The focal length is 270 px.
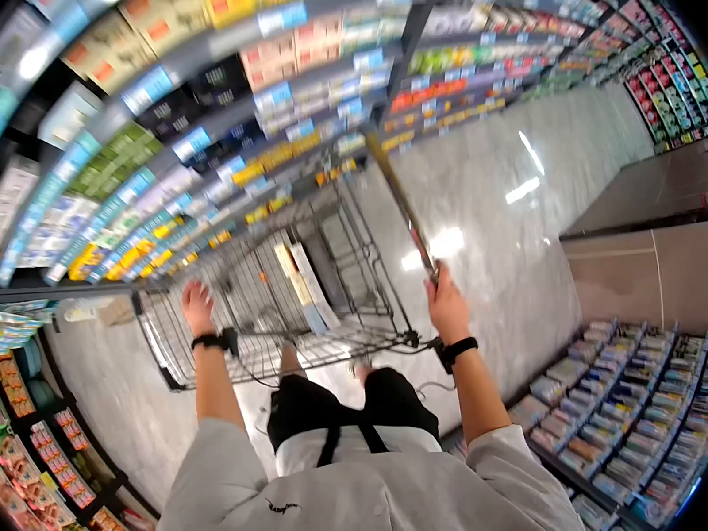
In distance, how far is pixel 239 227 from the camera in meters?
1.245

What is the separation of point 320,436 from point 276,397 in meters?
0.364

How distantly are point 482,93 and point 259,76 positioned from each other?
1275mm

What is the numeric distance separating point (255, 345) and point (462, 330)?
2.427 feet

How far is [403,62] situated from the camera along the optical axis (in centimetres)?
56.3

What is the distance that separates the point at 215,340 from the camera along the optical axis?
49.7cm

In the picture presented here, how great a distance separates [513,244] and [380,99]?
1.326 meters

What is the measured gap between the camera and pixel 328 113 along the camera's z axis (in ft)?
2.348

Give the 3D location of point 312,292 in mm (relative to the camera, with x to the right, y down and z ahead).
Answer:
(-129, 84, 837)

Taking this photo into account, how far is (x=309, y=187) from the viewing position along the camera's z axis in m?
1.259

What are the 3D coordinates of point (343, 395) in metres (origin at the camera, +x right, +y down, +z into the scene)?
(-0.053, 0.710, 1.377)

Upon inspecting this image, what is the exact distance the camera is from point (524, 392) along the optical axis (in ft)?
4.983

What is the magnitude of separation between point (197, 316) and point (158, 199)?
1.104 feet

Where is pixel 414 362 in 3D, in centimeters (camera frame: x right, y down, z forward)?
(34.2, 54.0, 143.7)

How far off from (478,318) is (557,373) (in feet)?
2.968

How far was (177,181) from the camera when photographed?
1.840 feet

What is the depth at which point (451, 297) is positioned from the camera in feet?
1.655

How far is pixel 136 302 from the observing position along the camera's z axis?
634 mm
